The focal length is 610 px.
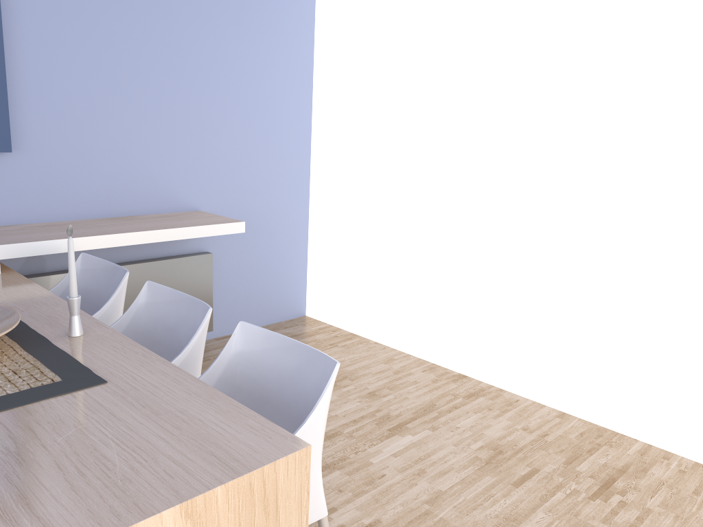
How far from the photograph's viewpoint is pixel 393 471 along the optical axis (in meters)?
2.53

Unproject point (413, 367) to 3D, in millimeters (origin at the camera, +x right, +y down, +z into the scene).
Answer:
(370, 620, 3628)

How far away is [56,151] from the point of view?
3.05m

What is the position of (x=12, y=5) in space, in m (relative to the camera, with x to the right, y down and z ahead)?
(-1.55, -1.18, 2.79)

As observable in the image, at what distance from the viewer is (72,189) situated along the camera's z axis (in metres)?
3.13

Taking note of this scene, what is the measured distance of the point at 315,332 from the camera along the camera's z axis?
4.15 m

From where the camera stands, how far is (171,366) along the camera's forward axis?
5.54 ft

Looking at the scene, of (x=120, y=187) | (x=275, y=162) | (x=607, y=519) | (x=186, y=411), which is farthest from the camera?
(x=275, y=162)

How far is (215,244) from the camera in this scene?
3.82 m

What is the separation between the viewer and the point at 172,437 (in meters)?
1.32

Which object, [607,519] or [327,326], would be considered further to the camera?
[327,326]

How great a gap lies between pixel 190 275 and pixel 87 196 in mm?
746

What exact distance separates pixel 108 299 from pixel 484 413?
1879mm

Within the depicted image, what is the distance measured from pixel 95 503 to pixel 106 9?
2749 millimetres

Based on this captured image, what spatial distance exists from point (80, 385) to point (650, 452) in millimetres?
2458

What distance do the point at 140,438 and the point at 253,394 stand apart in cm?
57

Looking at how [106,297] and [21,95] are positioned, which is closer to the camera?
[106,297]

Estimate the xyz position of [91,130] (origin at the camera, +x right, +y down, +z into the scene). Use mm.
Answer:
(-1343, -687, 3147)

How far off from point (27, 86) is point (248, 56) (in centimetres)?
131

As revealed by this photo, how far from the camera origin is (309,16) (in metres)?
4.00

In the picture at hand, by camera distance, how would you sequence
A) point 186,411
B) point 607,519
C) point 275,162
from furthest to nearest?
1. point 275,162
2. point 607,519
3. point 186,411

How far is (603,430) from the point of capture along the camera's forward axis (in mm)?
2964
